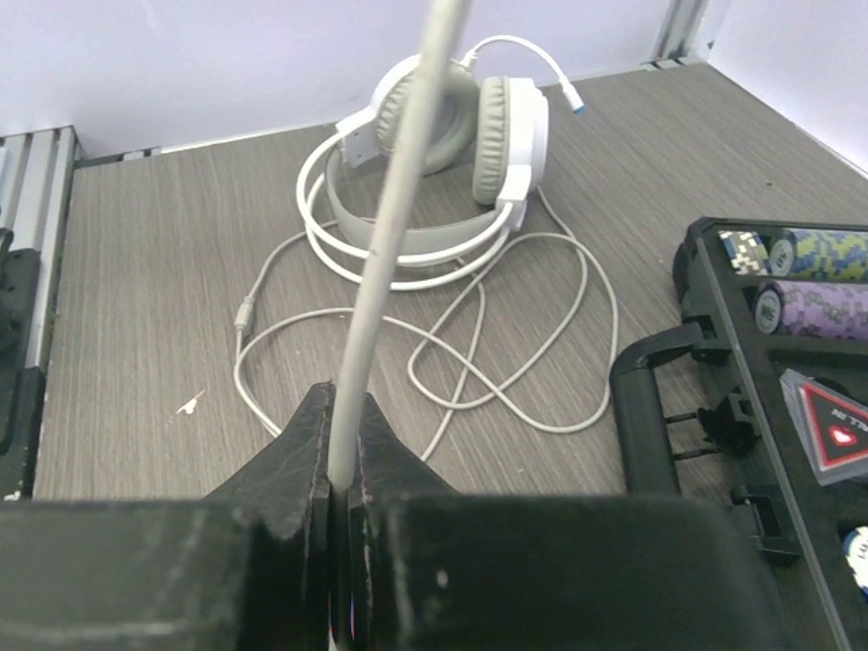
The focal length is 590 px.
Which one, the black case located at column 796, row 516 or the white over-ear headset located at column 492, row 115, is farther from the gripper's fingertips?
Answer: the white over-ear headset
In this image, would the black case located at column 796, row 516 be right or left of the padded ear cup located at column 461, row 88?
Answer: right
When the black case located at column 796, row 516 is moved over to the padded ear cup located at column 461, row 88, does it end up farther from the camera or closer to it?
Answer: farther
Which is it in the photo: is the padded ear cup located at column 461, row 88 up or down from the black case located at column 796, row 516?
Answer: up
